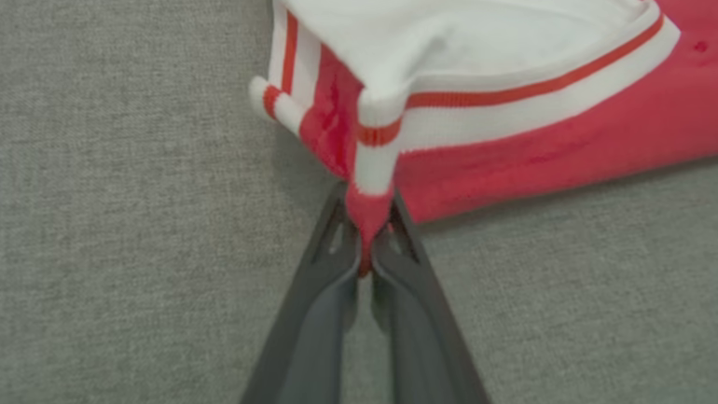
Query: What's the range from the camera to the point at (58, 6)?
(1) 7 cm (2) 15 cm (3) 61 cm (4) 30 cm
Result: (2)
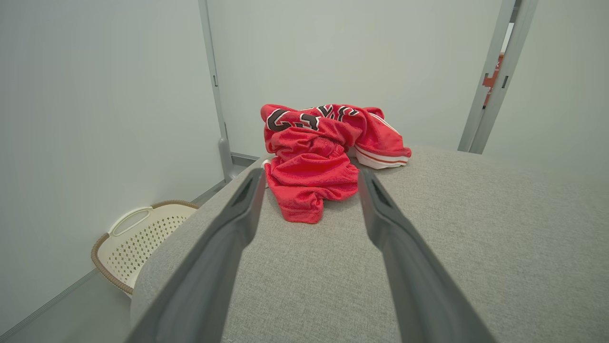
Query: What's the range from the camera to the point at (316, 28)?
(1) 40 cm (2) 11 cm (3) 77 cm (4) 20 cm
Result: (3)
